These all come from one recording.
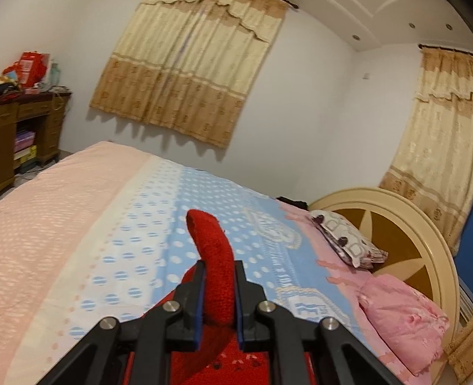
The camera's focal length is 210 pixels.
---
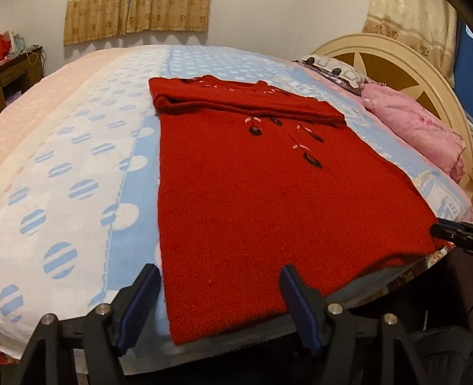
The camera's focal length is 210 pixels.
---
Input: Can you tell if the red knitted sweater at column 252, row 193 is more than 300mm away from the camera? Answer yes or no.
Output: no
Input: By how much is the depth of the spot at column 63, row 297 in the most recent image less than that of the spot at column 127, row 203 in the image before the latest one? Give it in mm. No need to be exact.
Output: 551mm
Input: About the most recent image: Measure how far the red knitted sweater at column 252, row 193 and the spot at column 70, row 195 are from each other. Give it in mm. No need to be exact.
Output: 159mm
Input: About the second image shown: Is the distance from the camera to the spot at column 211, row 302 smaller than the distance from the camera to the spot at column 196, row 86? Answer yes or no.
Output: yes
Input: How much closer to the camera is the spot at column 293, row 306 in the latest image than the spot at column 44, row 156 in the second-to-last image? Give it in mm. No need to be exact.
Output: 1286mm
